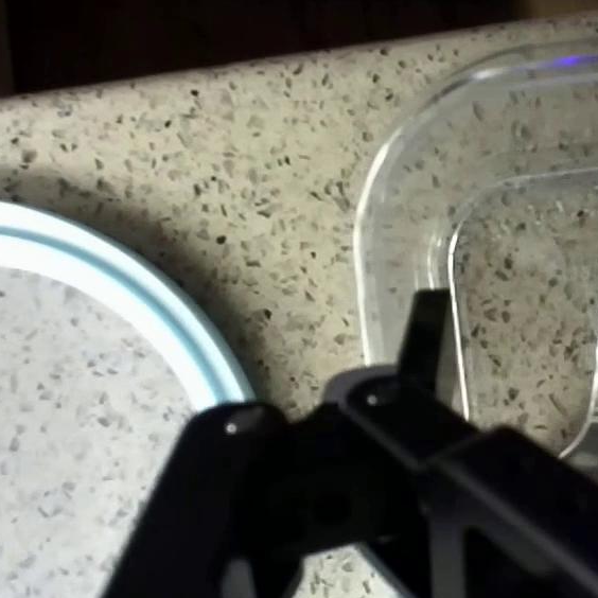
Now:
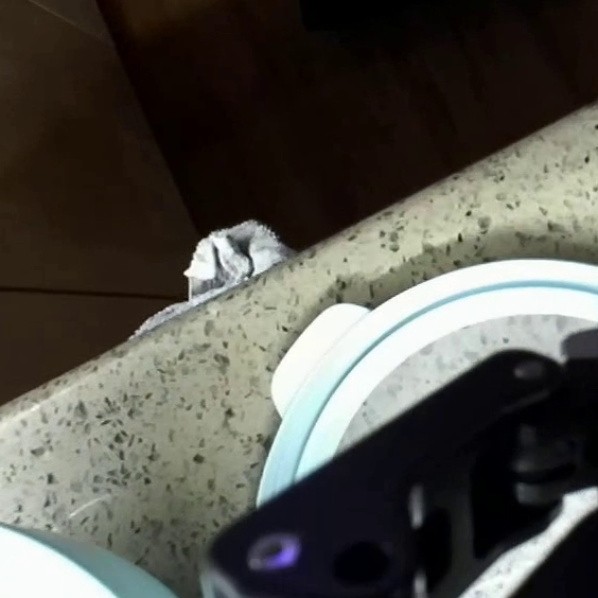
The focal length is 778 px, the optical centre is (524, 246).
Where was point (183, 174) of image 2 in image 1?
[31, 44]
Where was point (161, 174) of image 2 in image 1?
out of view
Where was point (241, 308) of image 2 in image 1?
out of view
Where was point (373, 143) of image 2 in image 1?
hidden
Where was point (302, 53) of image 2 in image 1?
out of view
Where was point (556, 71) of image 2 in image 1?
hidden
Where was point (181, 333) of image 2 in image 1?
out of view
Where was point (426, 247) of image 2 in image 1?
out of view
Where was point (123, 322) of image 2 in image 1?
out of view
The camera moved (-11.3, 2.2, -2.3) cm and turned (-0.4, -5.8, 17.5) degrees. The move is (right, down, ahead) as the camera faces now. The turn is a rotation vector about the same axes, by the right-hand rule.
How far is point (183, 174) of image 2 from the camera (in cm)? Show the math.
Match in image 1: (31, 44)
Lens distortion: small
Without the rotation = (31, 44) rotated by (0.4, 5.8, -17.5) degrees = (98, 187)
Shift in x = 98 - 183 = -85 px
Pixels from centre = 98 - 524 = -426 px
Depth = (focal length * move right - pixels from centre * move ahead) / shift = (778 * (-11.3) - (-426) * (-2.3)) / (-85) = (-8791.4 - 979.8) / (-85) = -9771.2 / (-85) = 115.0 cm
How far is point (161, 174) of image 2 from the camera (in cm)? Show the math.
Match in image 1: out of view, so can't triangulate
Estimated depth ≈ 104.3 cm
